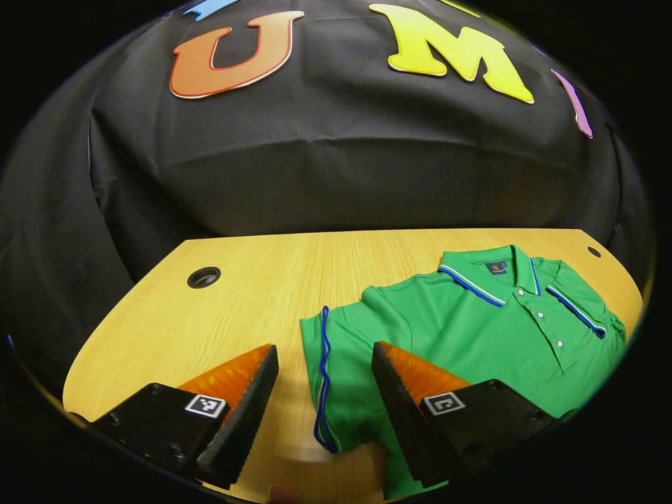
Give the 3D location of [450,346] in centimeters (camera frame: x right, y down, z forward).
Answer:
(10.2, 9.4, 16.3)

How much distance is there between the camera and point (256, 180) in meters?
0.349

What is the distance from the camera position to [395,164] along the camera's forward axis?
33.7 cm

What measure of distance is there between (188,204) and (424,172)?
44.4 cm

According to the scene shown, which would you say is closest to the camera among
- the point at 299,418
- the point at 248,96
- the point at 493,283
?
the point at 299,418

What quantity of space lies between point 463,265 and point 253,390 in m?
0.277

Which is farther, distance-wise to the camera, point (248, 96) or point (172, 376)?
point (248, 96)

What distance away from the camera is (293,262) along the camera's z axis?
12.10 inches

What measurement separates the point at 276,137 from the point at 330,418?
407mm

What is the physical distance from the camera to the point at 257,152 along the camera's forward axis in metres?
0.322

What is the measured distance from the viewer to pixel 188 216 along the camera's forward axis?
1.240 ft

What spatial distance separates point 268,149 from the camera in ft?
1.054

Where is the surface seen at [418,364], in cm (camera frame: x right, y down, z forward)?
(4.9, 7.4, 11.0)

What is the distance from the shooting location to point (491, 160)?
315 millimetres

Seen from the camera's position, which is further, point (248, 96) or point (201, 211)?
point (201, 211)

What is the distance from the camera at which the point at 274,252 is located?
1.094 feet

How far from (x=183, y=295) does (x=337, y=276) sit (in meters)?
0.207
